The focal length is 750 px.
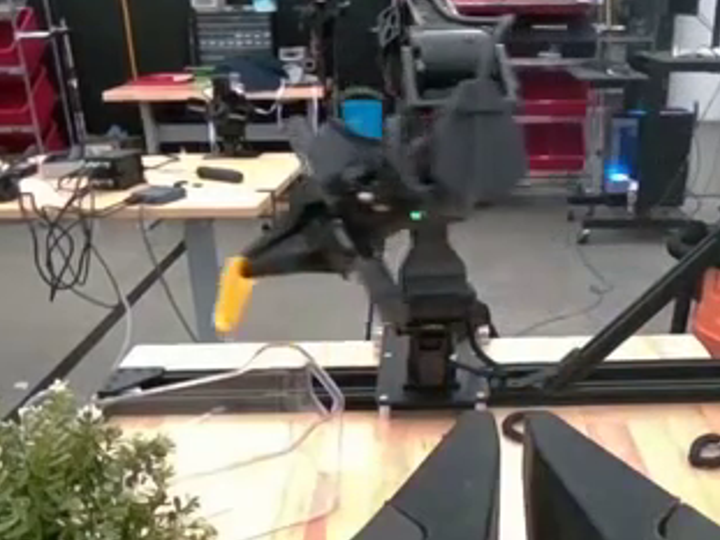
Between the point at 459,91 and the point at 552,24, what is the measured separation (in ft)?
14.029

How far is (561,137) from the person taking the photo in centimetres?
442.4

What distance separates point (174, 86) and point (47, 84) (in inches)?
35.42

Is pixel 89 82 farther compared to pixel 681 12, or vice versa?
pixel 89 82

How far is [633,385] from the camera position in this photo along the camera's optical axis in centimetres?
82.5

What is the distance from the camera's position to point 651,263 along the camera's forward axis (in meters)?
3.618

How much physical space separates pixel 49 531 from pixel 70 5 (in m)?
4.875

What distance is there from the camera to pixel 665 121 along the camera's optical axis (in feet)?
12.612

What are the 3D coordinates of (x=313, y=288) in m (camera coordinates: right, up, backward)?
(-0.201, -0.090, -3.499)

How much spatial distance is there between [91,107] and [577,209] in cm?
303.5

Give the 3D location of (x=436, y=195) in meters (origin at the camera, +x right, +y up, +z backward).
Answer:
(0.055, 0.051, -0.529)

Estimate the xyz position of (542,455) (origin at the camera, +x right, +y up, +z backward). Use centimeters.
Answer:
(2.2, -2.2, -8.6)

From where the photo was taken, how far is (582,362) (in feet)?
2.678

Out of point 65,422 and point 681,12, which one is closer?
point 65,422

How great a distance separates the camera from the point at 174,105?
179.87 inches

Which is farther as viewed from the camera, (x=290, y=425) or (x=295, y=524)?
(x=290, y=425)

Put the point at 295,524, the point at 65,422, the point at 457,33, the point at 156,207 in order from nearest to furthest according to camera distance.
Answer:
the point at 65,422 → the point at 457,33 → the point at 295,524 → the point at 156,207

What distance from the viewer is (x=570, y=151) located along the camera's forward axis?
4.435 m

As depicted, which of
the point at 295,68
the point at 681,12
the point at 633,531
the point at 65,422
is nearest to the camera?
the point at 633,531

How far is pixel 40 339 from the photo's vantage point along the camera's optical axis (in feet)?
10.304

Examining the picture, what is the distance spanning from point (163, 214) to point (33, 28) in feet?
10.705

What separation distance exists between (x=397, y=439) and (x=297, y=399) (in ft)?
0.465

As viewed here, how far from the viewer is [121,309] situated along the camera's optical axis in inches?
133.66
